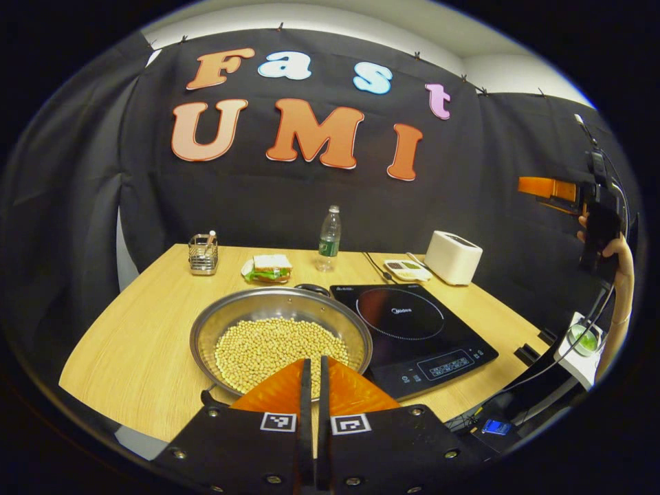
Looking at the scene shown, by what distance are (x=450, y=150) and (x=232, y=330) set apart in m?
1.091

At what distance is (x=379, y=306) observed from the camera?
0.416 m

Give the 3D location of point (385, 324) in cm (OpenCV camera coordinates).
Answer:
(10.0, 15.4, 35.8)

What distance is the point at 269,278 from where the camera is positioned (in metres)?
0.547

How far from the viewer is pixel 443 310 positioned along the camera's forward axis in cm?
41.9

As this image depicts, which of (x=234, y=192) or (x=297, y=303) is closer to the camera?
(x=297, y=303)

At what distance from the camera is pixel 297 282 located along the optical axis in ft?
1.889

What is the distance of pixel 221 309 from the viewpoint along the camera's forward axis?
316 millimetres

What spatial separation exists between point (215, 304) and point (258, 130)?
0.719m

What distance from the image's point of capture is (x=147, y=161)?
608mm

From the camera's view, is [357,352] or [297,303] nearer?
[357,352]

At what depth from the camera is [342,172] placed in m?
0.796

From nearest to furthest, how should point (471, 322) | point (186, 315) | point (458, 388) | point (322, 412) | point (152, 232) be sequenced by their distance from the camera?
point (322, 412) → point (458, 388) → point (186, 315) → point (471, 322) → point (152, 232)

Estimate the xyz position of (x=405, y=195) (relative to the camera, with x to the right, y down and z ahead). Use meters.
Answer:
(0.320, -0.246, 0.859)

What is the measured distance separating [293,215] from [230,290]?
445 mm

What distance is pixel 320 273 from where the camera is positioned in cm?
64.6

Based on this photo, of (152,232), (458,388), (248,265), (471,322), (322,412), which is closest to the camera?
(322,412)

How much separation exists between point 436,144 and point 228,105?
0.882m

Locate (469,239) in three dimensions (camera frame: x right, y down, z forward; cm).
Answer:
(71.3, -4.8, 96.0)

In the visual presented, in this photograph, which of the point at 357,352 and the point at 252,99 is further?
the point at 252,99

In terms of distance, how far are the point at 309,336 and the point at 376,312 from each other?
0.454 ft

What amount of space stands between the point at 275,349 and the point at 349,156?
0.765 m

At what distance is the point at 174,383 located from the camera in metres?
0.195
